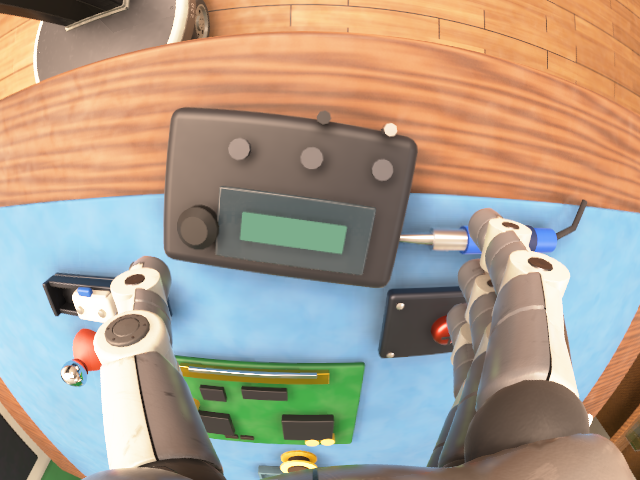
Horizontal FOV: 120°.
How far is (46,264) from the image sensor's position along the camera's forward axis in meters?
0.298

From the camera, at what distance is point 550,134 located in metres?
0.261

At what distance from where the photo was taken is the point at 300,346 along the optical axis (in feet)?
1.139

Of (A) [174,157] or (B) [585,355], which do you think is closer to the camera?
(A) [174,157]

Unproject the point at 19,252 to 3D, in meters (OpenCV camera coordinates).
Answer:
(-0.432, 0.018, 0.289)

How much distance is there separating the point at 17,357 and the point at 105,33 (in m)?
0.837

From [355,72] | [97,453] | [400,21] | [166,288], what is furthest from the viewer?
[400,21]

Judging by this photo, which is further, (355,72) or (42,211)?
(42,211)

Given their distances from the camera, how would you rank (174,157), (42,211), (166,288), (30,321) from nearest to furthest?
(166,288), (174,157), (42,211), (30,321)

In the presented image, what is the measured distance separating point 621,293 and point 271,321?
1.939 feet

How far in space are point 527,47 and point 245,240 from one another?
1.272 m

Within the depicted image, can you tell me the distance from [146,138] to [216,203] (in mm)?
119

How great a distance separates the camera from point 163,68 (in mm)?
231

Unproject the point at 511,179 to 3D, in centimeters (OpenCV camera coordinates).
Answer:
(20.7, -6.5, 28.2)

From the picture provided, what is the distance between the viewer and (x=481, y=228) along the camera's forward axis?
0.133 m

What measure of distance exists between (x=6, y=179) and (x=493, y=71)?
0.607m

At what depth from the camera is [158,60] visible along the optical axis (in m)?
0.227

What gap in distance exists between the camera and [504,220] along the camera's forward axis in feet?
0.414

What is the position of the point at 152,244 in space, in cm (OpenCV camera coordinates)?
(-17.7, 0.5, 29.1)

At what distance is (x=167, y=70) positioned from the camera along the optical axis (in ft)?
0.762

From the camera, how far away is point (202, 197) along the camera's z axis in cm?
22.4

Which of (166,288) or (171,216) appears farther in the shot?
(171,216)
